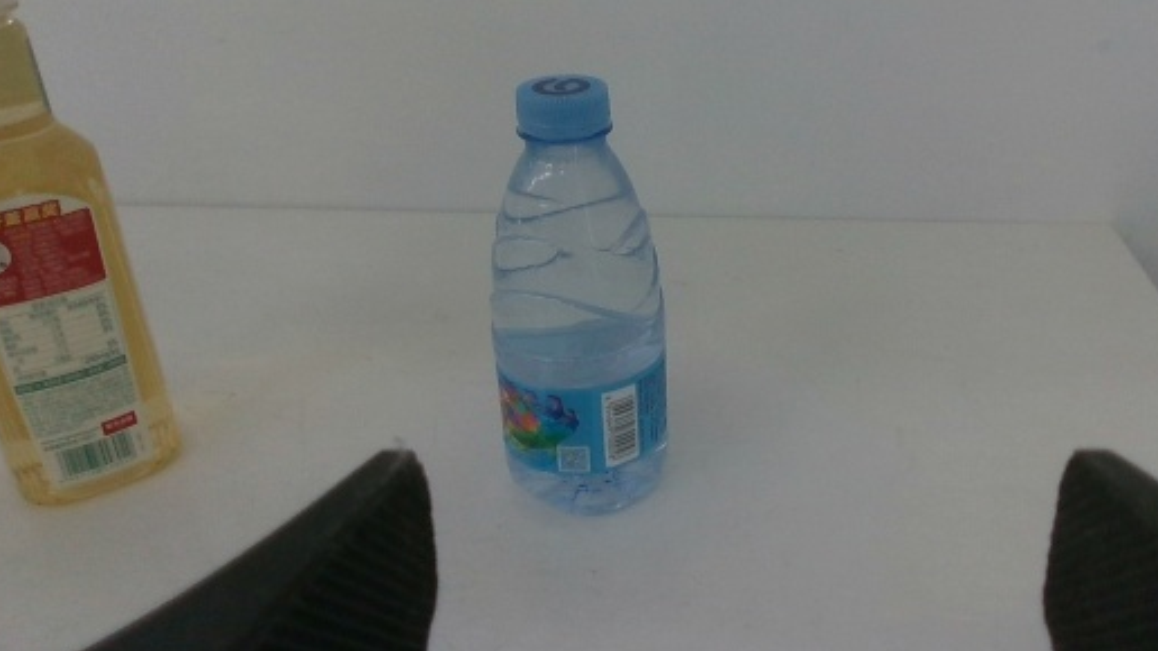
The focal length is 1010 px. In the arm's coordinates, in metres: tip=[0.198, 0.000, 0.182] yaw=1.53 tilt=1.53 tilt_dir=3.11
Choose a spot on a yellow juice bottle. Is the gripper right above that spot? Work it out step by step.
Yellow juice bottle: at (48, 301)
Spot straight below the gripper: below the picture
Gap right in the picture ≈ -0.241 m
Gap up in the picture ≈ 0.232 m
Picture right, in the arm's axes = (cos(yaw), sin(yaw)) = (cos(1.53), sin(1.53)) = (0.041, 0.999)
Picture up, in the arm's axes = (-sin(yaw), cos(yaw)) = (-0.999, 0.041)
Move = gap right · picture right + gap up · picture up = -0.241 · (0.041, 0.999) + 0.232 · (-0.999, 0.041) = (-0.242, -0.231) m
Goal = tip + move = (0.198, 0.000) + (-0.242, -0.231) = (-0.044, -0.231) m
Distance to move = √((-0.242)² + (-0.231)²) = 0.335 m
Lined up (within 0.02 m)? 0.335 ≥ 0.02, so no
